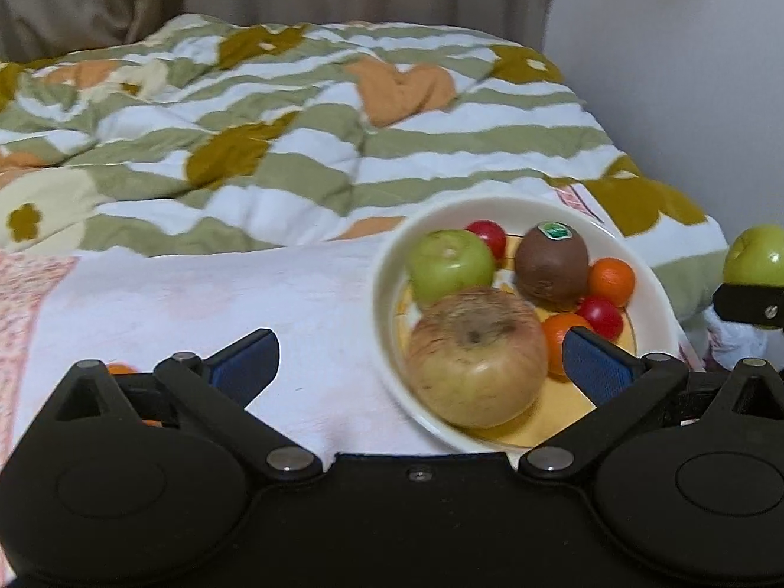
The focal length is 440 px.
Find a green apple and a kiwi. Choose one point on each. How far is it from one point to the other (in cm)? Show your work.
Green apple: at (451, 266), depth ~ 24.8 cm
Kiwi: at (552, 269), depth ~ 27.1 cm
Offset in the image plane ~ 6.6 cm
Depth offset = 27.1 - 24.8 = 2.3 cm
Distance = sqrt(offset in the image plane**2 + depth offset**2) = sqrt(6.6**2 + 2.3**2) = 7.0 cm
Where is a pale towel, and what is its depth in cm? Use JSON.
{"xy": [214, 293], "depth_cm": 27.6}
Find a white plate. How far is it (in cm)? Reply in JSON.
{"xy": [386, 293], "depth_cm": 26.7}
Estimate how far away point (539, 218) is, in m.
0.324
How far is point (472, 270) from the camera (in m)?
0.248
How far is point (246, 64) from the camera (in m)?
0.892
